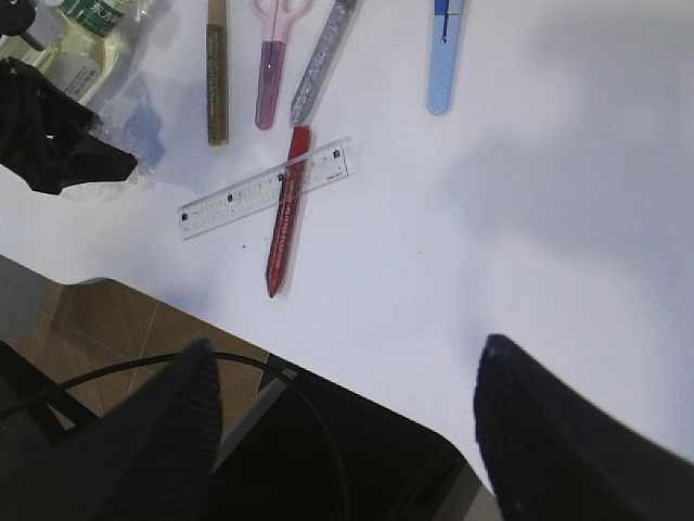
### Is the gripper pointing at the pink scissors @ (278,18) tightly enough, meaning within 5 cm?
No

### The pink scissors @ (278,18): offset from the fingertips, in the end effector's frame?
Left: 4.5 cm, up: 5.7 cm, forward: 36.2 cm

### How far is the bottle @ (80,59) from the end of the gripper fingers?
~44.2 cm

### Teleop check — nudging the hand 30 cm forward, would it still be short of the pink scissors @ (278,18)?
Yes

